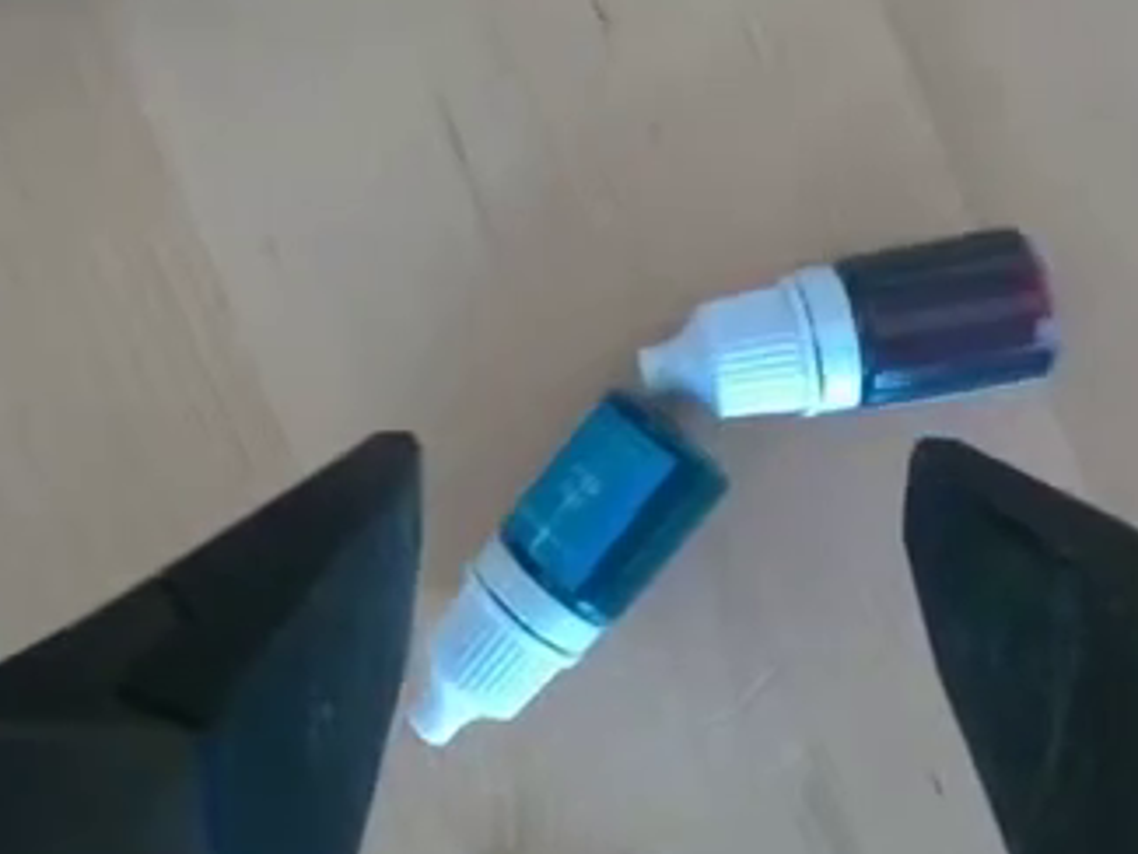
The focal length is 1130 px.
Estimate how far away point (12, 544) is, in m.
0.145
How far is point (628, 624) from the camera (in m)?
0.144
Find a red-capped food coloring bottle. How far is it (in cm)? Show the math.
Position in the image: (908, 323)
Edge pixels: (642, 376), (1048, 298)
Apparent span = √((1048 - 642)² + (376 - 298)²) = 413 px
Physical span ≈ 4.8 cm
Distance from the camera = focal length · physical span / apparent span = 1130 · 4.8 / 413 = 13.1 cm
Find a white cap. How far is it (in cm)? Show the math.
Position in the image: (512, 635)
Edge pixels: (437, 621), (532, 699)
Apparent span = √((532 - 437)² + (699 - 621)²) = 123 px
Physical span ≈ 1.4 cm
Distance from the camera = focal length · physical span / apparent span = 1130 · 1.4 / 123 = 12.9 cm
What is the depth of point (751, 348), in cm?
12.9
